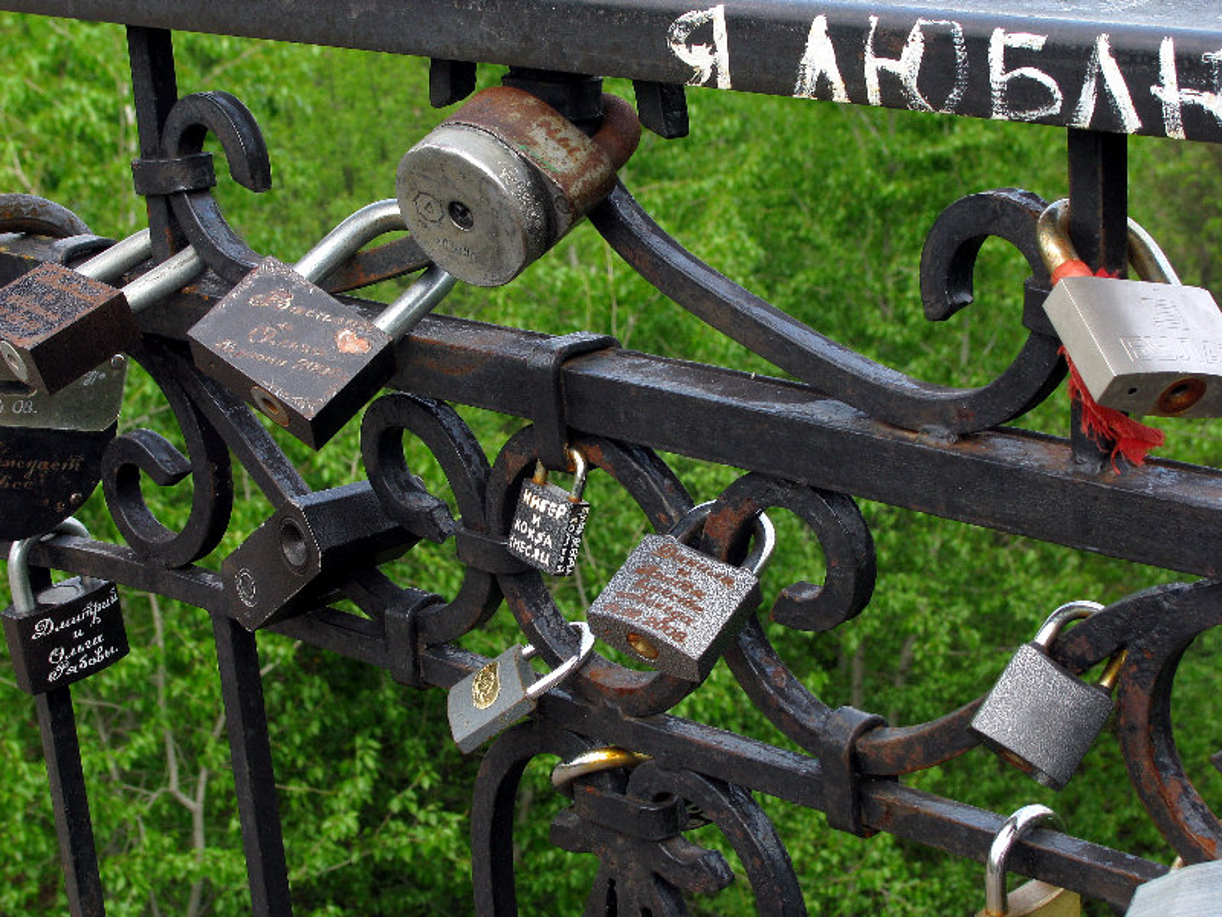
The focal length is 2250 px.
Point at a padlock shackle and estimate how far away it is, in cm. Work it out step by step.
Location: (1066, 251)
Edges: (1036, 228), (1178, 275)
Apparent size = √((1178 − 1036)² + (275 − 228)²) = 150 px
Physical size ≈ 5.1 cm
Distance from the camera = focal length × physical size ÷ apparent size = 2250 × 5.1 ÷ 150 = 76.5 cm
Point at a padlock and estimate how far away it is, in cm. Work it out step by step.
Location: (310, 332)
Edges: (231, 390), (436, 268)
Apparent size = √((436 − 231)² + (390 − 268)²) = 239 px
Physical size ≈ 9.8 cm
Distance from the camera = focal length × physical size ÷ apparent size = 2250 × 9.8 ÷ 239 = 92.3 cm
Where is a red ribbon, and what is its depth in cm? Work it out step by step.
Location: (1097, 413)
Edges: (1059, 268), (1132, 463)
Apparent size = √((1132 − 1059)² + (463 − 268)²) = 208 px
Physical size ≈ 7.2 cm
Distance from the camera = focal length × physical size ÷ apparent size = 2250 × 7.2 ÷ 208 = 77.9 cm
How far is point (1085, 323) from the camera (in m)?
0.740
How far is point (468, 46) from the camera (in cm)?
86.2
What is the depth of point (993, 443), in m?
0.812
